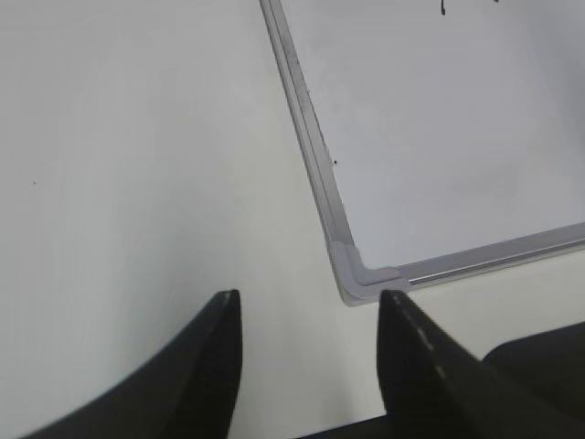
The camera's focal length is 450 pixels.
> Say which is more distant from the camera: the spot at pixel (113, 22) or the spot at pixel (435, 174).
The spot at pixel (113, 22)
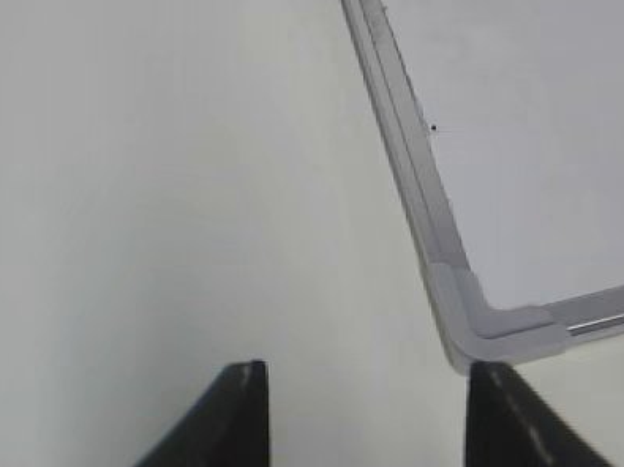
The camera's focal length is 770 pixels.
> Say which is more distant from the camera: the spot at pixel (507, 276) or the spot at pixel (163, 49).
The spot at pixel (163, 49)
